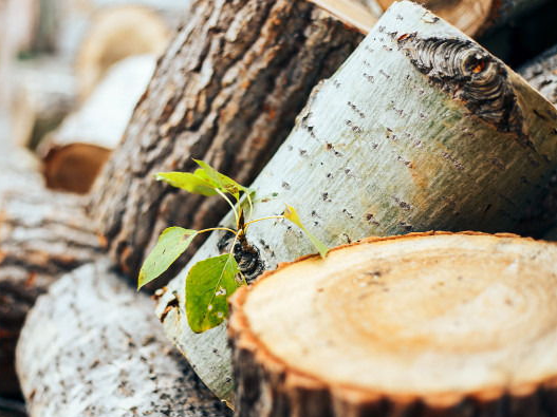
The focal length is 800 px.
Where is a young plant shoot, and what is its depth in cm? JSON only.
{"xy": [214, 268], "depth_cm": 58.3}
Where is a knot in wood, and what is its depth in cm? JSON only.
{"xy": [468, 78], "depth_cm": 55.2}
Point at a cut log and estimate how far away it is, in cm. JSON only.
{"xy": [32, 267], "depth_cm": 89.5}
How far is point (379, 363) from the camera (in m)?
0.449
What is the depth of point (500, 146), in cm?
57.1
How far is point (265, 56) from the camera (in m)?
0.713
